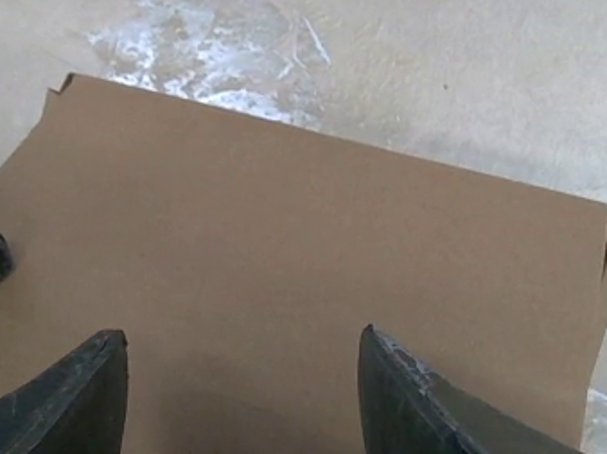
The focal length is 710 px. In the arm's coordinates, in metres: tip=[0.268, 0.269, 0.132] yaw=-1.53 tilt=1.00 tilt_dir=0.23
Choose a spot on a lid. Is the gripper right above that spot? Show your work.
Lid: at (322, 268)
Where the gripper would land: (268, 342)
Gap right in the image ≈ 0.011 m
Gap up in the image ≈ 0.020 m
Image right, in the arm's axes = (cos(yaw), sin(yaw)) = (cos(-1.53), sin(-1.53)) = (0.041, -0.999)
Image up, in the arm's axes = (-sin(yaw), cos(yaw)) = (0.999, 0.041)
Move = gap right · image right + gap up · image up = 0.011 · (0.041, -0.999) + 0.020 · (0.999, 0.041) = (0.020, -0.010) m
New position = tip + move = (0.268, 0.269) + (0.020, -0.010) = (0.288, 0.259) m
Distance to move = √(0.020² + (-0.010)²) = 0.022 m
Lined up (within 0.02 m)? 0.022 ≥ 0.02, so no
